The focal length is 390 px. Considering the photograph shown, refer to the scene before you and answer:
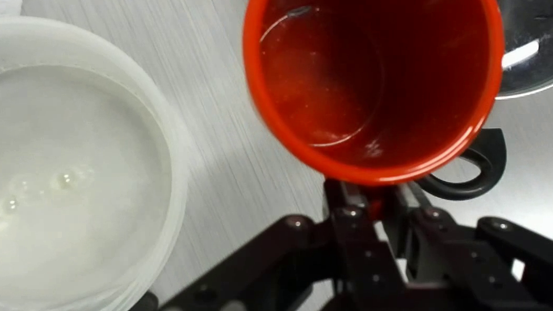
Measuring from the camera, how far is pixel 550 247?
4.23 inches

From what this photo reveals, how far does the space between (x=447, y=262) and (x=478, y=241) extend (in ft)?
0.043

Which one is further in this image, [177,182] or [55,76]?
[55,76]

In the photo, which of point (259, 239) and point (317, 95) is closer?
point (259, 239)

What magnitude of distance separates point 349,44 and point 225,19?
0.686 feet

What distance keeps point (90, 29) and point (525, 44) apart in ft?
1.264

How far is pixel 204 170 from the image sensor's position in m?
0.374

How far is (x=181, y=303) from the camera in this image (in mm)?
88

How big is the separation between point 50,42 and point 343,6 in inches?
9.93

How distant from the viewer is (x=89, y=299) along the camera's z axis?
364 millimetres

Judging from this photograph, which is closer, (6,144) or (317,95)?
(317,95)

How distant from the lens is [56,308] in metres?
0.364

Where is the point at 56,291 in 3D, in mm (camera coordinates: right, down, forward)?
(-202, 126, 368)

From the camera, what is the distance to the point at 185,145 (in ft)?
1.231

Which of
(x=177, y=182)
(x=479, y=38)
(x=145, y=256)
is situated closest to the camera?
(x=479, y=38)

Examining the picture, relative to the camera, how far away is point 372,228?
0.118 meters

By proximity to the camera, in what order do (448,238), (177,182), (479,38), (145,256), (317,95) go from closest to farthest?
(448,238)
(479,38)
(317,95)
(177,182)
(145,256)

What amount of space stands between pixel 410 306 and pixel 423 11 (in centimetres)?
12.4

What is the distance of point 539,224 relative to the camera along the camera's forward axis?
370 mm

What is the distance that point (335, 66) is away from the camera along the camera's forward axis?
0.681ft

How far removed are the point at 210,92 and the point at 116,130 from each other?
9.4 cm

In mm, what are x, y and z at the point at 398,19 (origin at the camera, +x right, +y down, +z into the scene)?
(56, -62, 173)

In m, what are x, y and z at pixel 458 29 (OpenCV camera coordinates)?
(0.069, -0.048, 0.142)
